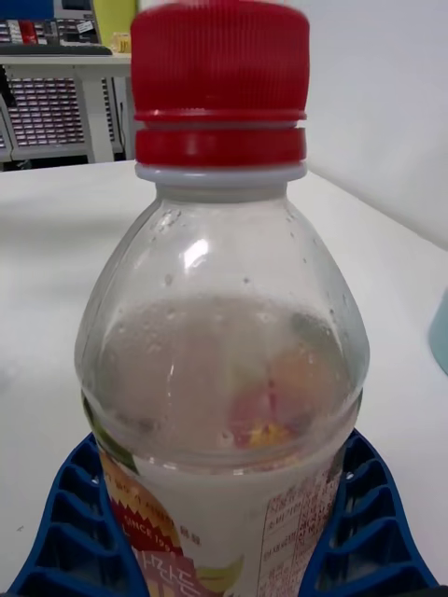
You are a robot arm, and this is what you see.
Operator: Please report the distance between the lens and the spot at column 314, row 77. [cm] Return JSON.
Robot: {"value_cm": 62.4}
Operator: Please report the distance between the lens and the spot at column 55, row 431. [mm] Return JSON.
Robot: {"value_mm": 234}
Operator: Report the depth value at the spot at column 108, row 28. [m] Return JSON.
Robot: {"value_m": 1.666}
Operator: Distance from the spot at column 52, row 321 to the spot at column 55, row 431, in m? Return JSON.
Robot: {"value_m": 0.116}
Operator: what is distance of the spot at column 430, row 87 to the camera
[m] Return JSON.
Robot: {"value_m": 0.430}
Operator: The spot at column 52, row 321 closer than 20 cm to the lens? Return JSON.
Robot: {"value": false}
